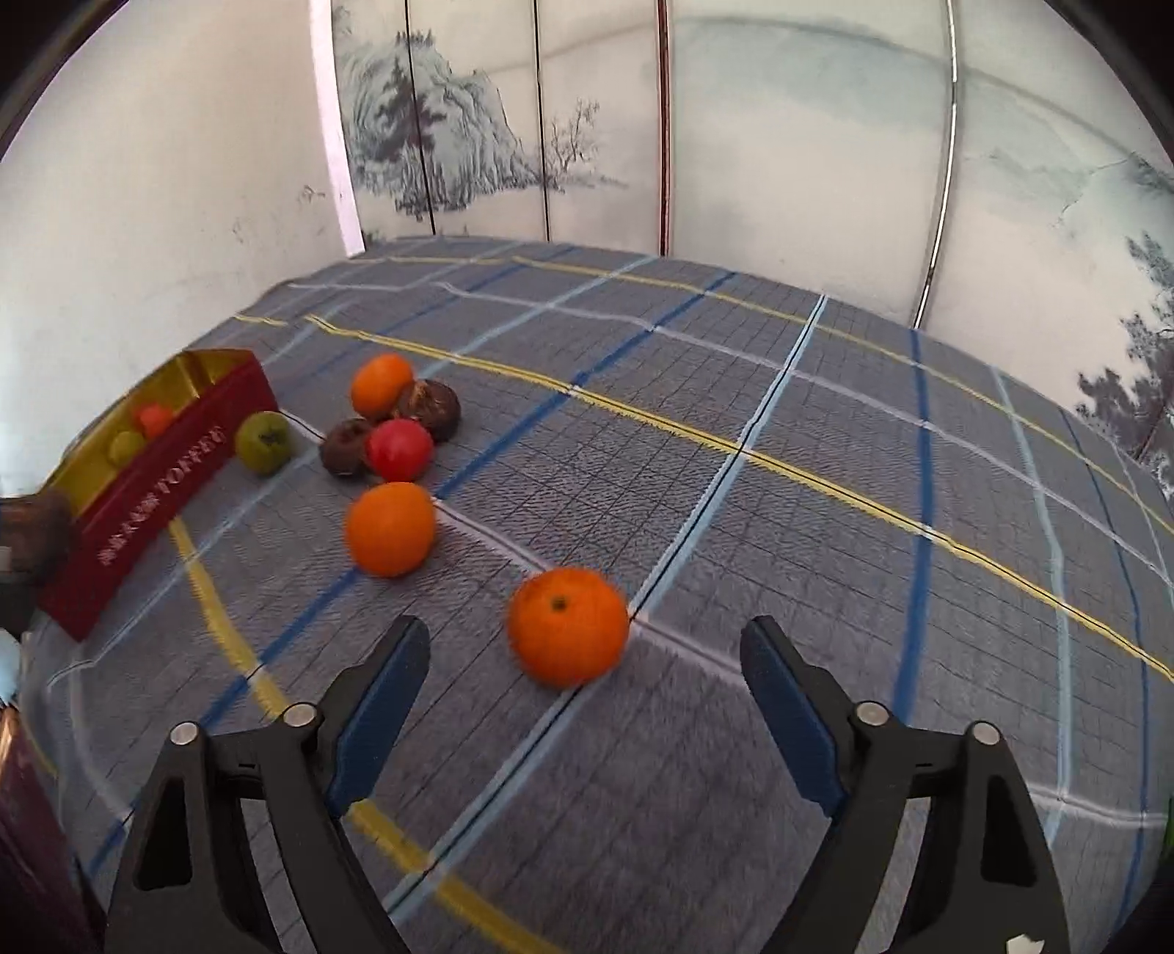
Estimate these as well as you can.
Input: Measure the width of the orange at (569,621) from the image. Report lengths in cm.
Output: 3.6
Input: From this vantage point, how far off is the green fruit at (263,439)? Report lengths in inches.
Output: 8.0
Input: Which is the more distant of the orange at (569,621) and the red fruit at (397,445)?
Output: red fruit
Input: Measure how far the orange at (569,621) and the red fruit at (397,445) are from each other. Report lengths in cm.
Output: 12.2
